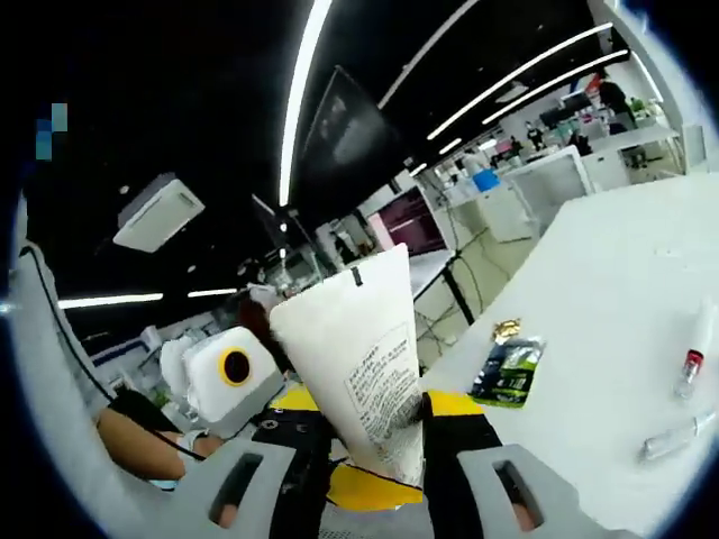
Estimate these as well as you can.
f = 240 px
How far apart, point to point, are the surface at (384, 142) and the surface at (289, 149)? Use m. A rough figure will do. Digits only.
2.6
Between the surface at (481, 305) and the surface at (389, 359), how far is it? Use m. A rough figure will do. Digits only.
2.1
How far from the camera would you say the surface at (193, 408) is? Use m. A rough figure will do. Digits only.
0.1
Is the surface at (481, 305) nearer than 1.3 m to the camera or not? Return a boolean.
false
